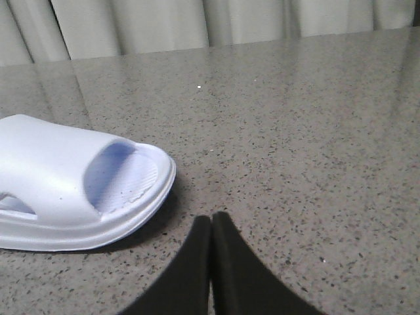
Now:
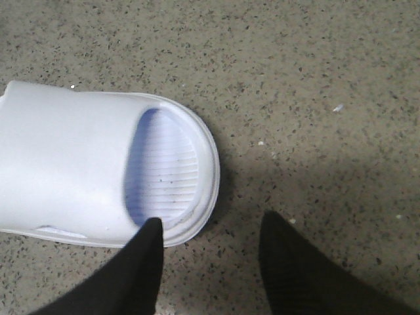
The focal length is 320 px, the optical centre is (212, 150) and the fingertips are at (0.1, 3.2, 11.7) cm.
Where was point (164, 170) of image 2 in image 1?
[127, 186]
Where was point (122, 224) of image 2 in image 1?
[76, 195]
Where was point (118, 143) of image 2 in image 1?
[87, 153]
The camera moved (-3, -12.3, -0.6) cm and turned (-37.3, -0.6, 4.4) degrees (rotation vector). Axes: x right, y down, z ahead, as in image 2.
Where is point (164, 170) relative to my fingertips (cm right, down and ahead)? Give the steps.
Match in image 1: (127, 186)
Lens distortion: small
Corrected for the turn = (127, 186) rotated by (37.3, 0.6, -4.4) degrees = (113, -33)
Shift in y = -33 − 170 = -203 px
Pixels from centre = -33 − 150 = -183 px
Depth = (focal length × move down − pixels from centre × move ahead) ÷ shift = (320 × (-12.3) − (-183) × (-0.6)) ÷ (-203) = (-3936 − 109.8) ÷ (-203) = -4045.8 ÷ (-203) = 19.9 cm
Right of the camera = (x − centre x) × depth ÷ focal length = (164 − 212) × 19.9 ÷ 320 = -3.0 cm
Down from the camera = (y − centre y) × depth ÷ focal length = (170 − 150) × 19.9 ÷ 320 = 1.2 cm
From the fingertips = (right, down, depth) − fingertips = (-3.0, 1.2, 19.9) − (0.1, 3.2, 11.7) = (-3.1, -2.0, 8.2) cm
Between the fingers? no
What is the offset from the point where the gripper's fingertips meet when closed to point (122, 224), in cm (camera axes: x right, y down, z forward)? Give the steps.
Match in image 1: (76, 195)
Lens distortion: small
Corrected for the turn = (76, 195) rotated by (37.3, 0.6, -4.4) degrees = (59, -16)
Shift in y = -16 − 224 = -240 px
Pixels from centre = -16 − 150 = -166 px
Depth = (focal length × move down − pixels from centre × move ahead) ÷ shift = (320 × (-12.3) − (-166) × (-0.6)) ÷ (-240) = (-3936 − 99.6) ÷ (-240) = -4035.6 ÷ (-240) = 16.8 cm
Right of the camera = (x − centre x) × depth ÷ focal length = (122 − 212) × 16.8 ÷ 320 = -4.7 cm
Down from the camera = (y − centre y) × depth ÷ focal length = (224 − 150) × 16.8 ÷ 320 = 3.9 cm
From the fingertips = (right, down, depth) − fingertips = (-4.7, 3.9, 16.8) − (0.1, 3.2, 11.7) = (-4.8, 0.7, 5.1) cm
Between the fingers? no
